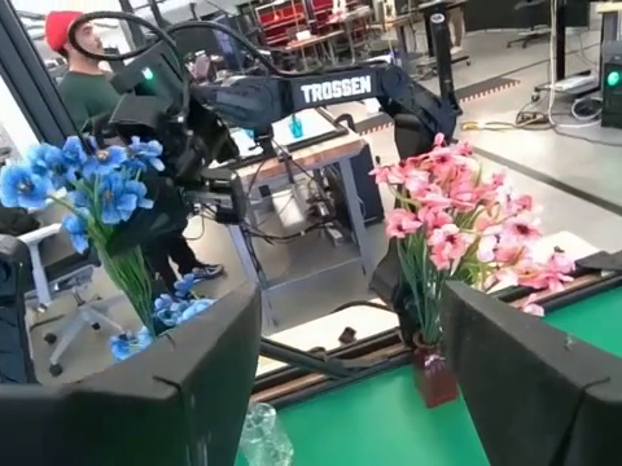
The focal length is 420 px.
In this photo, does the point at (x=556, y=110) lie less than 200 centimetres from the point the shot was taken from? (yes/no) No
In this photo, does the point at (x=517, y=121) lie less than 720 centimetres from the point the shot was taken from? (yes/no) Yes
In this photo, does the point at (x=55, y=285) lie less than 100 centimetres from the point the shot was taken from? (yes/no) No
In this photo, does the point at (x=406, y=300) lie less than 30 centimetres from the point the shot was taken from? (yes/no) No
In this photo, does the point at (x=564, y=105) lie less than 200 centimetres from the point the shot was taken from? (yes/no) No
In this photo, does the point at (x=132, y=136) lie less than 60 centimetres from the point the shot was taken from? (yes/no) Yes
